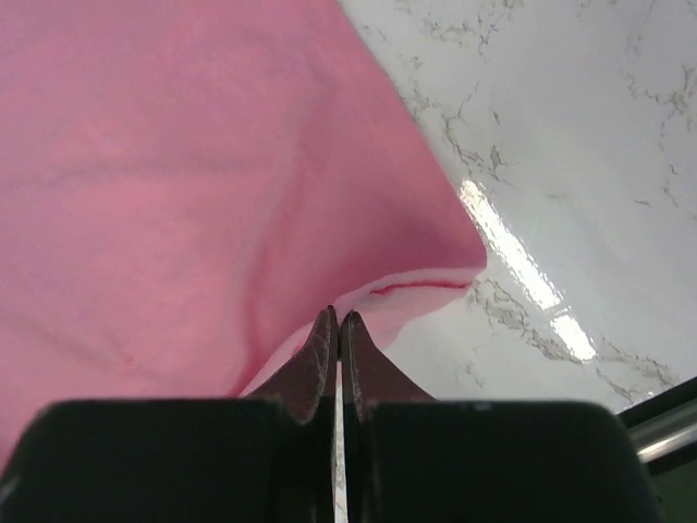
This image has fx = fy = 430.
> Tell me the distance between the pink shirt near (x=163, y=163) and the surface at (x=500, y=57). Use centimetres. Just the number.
21.5
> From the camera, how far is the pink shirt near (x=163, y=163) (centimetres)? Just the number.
27.9
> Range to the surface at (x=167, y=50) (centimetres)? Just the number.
26.4
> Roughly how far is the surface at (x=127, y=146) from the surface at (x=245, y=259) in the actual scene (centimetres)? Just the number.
10.9
